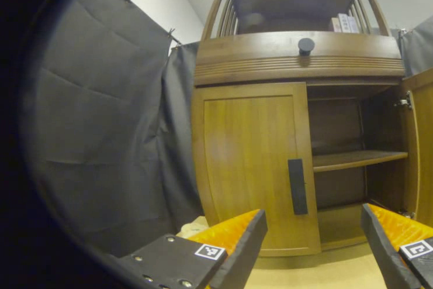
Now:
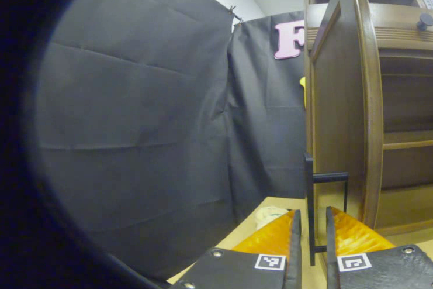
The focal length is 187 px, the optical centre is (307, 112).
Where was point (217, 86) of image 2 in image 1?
[150, 111]
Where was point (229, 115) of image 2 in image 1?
[161, 139]
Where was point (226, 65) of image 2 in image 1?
[159, 90]
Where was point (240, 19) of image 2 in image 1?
[178, 42]
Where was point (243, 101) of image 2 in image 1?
[173, 126]
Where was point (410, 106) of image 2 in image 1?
[316, 129]
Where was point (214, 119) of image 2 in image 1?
[147, 143]
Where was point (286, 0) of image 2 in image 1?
hidden
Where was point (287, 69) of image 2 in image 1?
hidden
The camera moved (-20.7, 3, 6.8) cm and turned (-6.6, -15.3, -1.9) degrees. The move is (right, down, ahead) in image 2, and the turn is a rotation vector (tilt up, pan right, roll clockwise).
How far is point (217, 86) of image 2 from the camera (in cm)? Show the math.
In image 1: (150, 111)
Lens distortion: too large to triangulate
Depth ≈ 119.5 cm
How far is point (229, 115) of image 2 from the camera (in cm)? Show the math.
In image 1: (161, 139)
Lens distortion: too large to triangulate
Depth ≈ 126.5 cm
